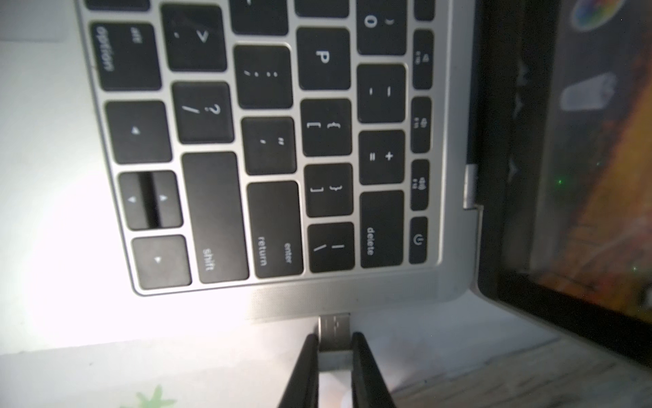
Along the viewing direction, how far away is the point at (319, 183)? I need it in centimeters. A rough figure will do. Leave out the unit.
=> 8
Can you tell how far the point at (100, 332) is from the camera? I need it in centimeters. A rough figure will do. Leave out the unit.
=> 7
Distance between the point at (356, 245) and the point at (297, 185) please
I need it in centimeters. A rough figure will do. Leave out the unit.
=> 3
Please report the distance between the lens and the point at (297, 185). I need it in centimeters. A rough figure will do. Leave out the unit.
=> 7
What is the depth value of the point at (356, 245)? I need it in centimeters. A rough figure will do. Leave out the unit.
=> 8
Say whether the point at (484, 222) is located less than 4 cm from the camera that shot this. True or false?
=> False.
